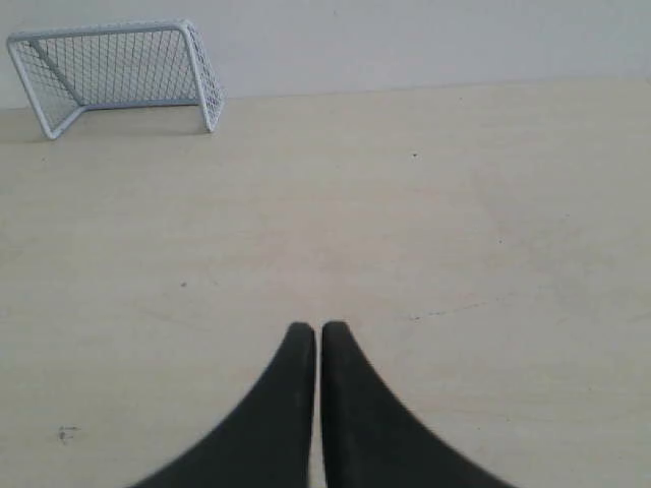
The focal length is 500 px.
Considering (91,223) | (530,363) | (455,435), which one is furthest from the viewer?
(91,223)

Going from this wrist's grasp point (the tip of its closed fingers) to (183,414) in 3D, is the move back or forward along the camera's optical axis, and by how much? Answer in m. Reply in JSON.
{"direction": "forward", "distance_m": 0.176}

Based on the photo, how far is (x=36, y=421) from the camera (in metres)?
0.301

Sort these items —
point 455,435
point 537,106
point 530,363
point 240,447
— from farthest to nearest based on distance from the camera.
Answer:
1. point 537,106
2. point 530,363
3. point 455,435
4. point 240,447

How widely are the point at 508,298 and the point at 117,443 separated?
0.262 meters

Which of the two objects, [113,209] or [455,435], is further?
[113,209]

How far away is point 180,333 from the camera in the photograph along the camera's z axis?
0.347 meters

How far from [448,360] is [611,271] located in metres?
0.148

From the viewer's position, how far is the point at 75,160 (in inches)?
22.27

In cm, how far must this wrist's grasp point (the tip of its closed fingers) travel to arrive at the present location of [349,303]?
23.9

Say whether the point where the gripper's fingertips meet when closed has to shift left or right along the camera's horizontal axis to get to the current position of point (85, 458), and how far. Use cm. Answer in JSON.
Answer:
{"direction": "left", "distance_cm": 13.1}

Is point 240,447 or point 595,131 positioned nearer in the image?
point 240,447

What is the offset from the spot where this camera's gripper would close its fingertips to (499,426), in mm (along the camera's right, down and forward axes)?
(96, 79, 155)

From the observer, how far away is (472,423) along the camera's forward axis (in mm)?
278

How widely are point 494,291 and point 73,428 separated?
28.3cm

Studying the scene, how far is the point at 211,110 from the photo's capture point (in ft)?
1.982

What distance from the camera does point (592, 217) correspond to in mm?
414

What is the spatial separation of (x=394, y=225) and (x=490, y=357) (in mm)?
147

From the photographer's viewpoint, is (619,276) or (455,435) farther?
(619,276)

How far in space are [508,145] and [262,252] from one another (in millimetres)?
283

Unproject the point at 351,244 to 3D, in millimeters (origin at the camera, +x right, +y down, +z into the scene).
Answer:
(23, 18, 409)

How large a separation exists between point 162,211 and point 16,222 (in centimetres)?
13.7

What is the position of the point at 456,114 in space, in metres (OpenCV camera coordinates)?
(0.154, -0.126, 0.586)

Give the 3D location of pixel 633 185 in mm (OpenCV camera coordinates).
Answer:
(272, -33, 445)

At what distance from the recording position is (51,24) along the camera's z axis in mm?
621

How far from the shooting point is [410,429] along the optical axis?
73mm

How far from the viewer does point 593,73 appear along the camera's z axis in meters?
0.631
